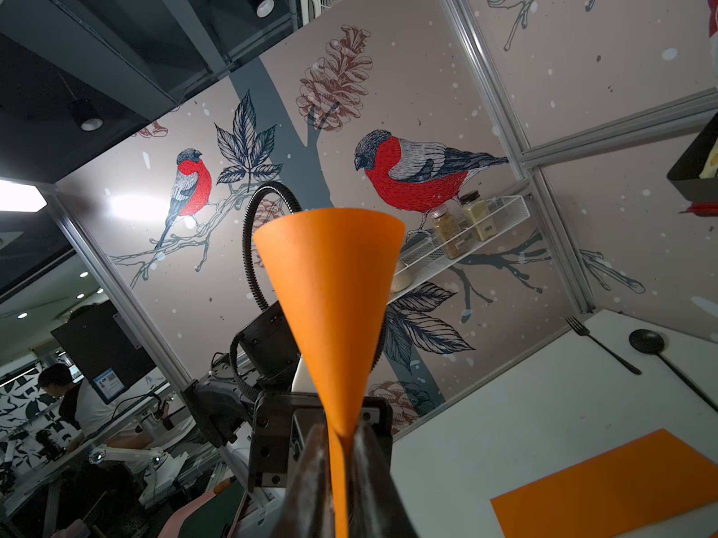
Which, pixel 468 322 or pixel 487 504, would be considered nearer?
pixel 487 504

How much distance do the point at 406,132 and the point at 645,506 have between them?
761 millimetres

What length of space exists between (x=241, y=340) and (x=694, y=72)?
69.1 centimetres

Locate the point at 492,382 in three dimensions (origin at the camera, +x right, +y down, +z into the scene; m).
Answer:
(0.333, 0.268, 0.800)

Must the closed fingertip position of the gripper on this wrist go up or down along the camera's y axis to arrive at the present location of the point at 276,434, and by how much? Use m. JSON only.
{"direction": "down", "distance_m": 0.054}

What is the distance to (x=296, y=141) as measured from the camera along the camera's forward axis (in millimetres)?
736

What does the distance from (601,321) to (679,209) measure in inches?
11.93

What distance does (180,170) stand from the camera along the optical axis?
2.301 feet

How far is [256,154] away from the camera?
725mm

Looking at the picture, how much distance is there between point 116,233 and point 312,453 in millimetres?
858

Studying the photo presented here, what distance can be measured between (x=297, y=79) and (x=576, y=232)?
30.94 inches

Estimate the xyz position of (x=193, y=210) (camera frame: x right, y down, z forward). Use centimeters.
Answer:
(-41.3, -13.6, 71.9)

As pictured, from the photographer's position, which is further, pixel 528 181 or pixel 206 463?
pixel 206 463

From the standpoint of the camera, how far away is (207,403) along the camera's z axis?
0.472m

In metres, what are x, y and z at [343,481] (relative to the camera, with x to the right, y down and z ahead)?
(-0.005, 0.057, 0.087)

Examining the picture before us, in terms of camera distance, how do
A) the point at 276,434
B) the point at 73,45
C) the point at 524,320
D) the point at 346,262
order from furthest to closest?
1. the point at 73,45
2. the point at 524,320
3. the point at 276,434
4. the point at 346,262

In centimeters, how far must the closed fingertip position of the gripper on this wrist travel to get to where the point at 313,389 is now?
13.5

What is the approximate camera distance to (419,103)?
0.769m

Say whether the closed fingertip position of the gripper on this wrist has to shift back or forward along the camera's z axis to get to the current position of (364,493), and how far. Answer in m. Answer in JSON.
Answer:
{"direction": "back", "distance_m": 0.029}

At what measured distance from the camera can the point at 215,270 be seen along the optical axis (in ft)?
2.444

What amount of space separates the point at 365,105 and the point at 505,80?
0.337 metres

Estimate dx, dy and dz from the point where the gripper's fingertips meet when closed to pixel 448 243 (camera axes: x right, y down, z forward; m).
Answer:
(0.209, -0.104, 0.617)

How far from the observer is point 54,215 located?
63.4cm

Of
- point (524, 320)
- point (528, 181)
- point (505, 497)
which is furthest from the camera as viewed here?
point (524, 320)

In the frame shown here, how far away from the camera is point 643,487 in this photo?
478mm

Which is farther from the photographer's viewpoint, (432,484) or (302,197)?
(302,197)

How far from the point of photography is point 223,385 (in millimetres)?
439
